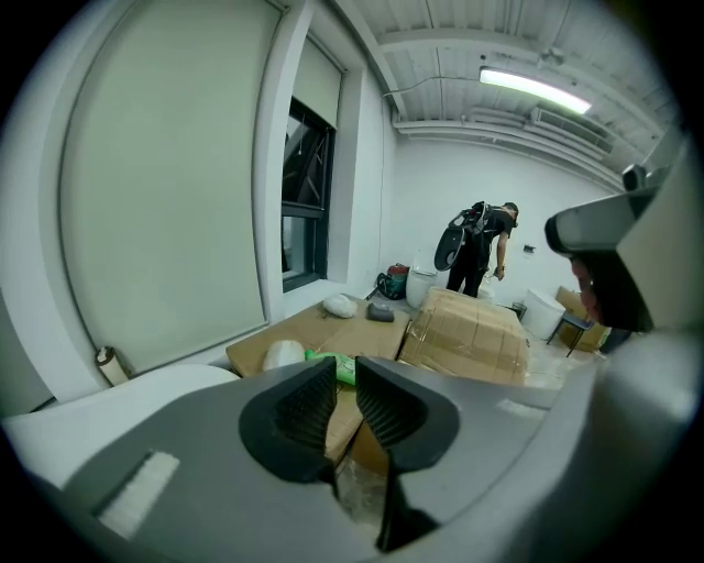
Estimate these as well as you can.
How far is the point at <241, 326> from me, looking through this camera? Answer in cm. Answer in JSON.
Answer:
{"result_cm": 79.9}
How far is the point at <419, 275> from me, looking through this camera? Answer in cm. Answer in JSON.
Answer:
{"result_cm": 219.3}
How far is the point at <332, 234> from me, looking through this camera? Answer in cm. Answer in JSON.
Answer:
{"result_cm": 150.3}
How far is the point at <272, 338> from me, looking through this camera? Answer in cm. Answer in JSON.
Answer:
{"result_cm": 60.2}
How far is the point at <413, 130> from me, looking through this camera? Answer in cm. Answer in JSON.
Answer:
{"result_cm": 184.7}
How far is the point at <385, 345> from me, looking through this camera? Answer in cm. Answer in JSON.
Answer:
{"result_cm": 62.8}
